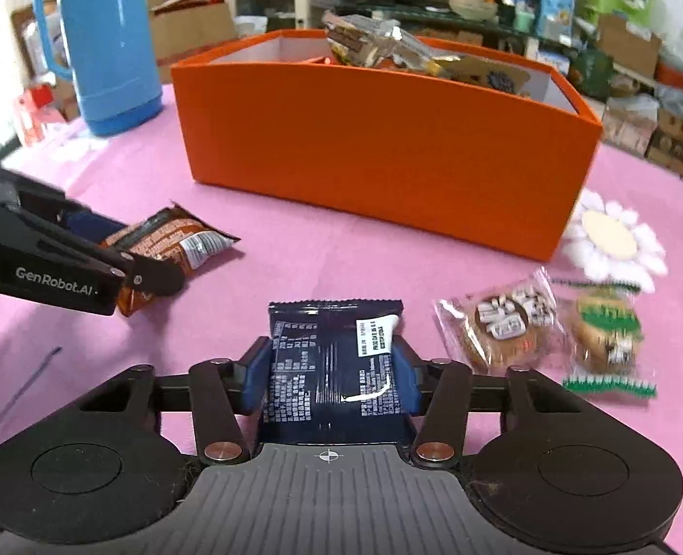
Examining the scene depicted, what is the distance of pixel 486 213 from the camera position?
0.20 m

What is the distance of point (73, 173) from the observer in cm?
30.7

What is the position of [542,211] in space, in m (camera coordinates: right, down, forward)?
(0.118, -0.037, 0.186)

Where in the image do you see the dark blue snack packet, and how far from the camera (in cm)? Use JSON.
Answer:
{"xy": [333, 365], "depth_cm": 12.9}

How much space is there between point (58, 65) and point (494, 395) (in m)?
0.58

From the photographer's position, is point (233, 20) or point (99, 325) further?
point (233, 20)

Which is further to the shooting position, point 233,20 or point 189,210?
point 233,20

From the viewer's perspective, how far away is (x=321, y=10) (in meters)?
1.33

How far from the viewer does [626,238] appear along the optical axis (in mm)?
234

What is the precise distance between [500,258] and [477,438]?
122 mm

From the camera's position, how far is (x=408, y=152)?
0.19 meters

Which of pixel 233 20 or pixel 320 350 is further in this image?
pixel 233 20

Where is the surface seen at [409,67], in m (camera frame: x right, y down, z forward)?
(0.048, -0.146, 0.219)

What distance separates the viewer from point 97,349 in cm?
16.2

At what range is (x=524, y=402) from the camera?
7.1 cm

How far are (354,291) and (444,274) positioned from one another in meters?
0.06

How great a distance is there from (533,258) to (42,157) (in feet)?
1.91

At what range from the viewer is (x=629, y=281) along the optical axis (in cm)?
20.0
